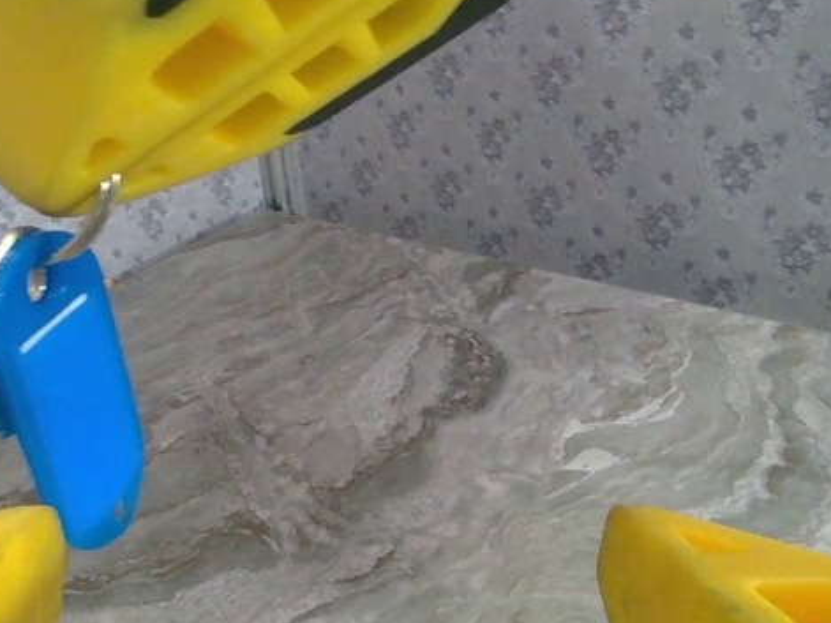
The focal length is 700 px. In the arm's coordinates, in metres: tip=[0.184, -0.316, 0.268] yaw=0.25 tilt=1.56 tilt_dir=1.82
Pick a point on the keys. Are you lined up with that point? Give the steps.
Keys: pixel (66, 390)
Where the gripper would land, going straight down: (330, 545)
Offset right in the image ≈ -0.029 m
Offset up in the image ≈ 0.000 m
Image right, in the arm's axes = (cos(yaw), sin(yaw)) = (cos(0.25), sin(0.25)) = (0.969, 0.247)
Image up, in the arm's axes = (-sin(yaw), cos(yaw)) = (-0.247, 0.969)
Move = offset right · image right + offset up · image up = -0.029 · (0.969, 0.247) + 0.000 · (-0.247, 0.969) = (-0.028, -0.007) m
Target = tip + move = (0.184, -0.316) + (-0.028, -0.007) = (0.156, -0.323) m
Distance to move = √((-0.028)² + (-0.007)²) = 0.029 m
Lined up (within 0.02 m)? 0.029 ≥ 0.02, so no
